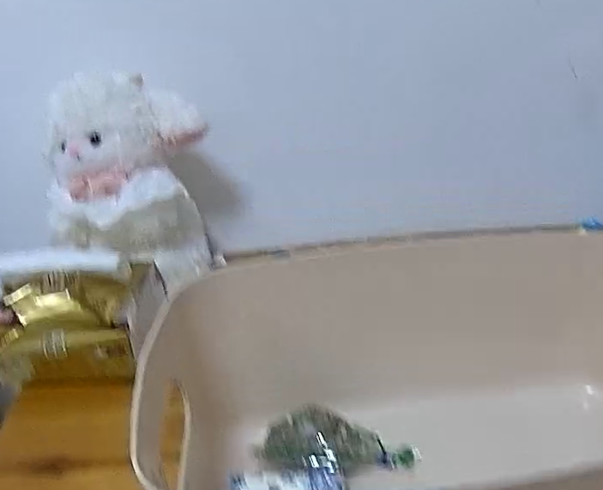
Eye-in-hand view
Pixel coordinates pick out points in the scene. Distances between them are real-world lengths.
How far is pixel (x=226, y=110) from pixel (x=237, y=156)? About 5.1cm.
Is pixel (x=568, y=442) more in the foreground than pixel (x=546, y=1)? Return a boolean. True
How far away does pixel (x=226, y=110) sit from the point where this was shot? About 64.9cm.
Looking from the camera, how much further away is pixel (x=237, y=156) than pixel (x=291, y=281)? 29.2cm, approximately.
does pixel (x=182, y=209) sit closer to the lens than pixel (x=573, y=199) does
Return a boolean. True
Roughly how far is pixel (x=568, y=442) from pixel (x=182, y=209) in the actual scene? 38.2cm
